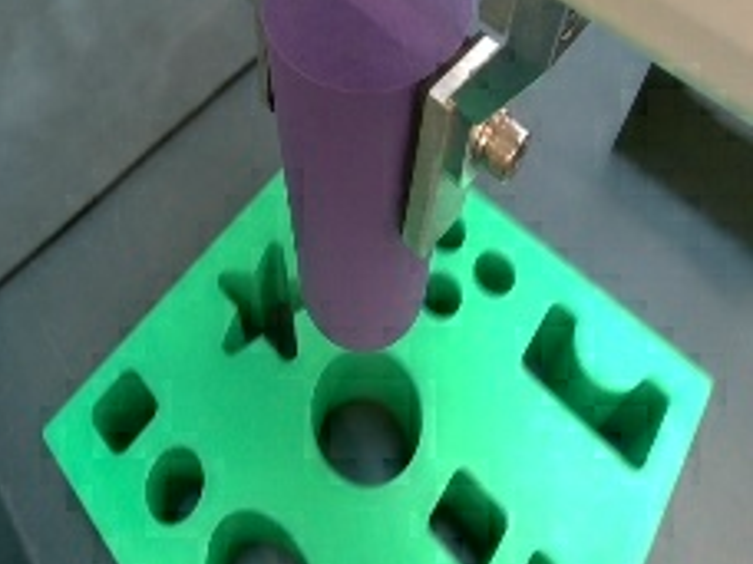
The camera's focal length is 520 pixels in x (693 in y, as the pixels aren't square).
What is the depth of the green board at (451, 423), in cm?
24.2
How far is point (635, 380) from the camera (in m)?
0.24
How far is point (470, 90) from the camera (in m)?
0.10
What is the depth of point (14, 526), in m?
0.27
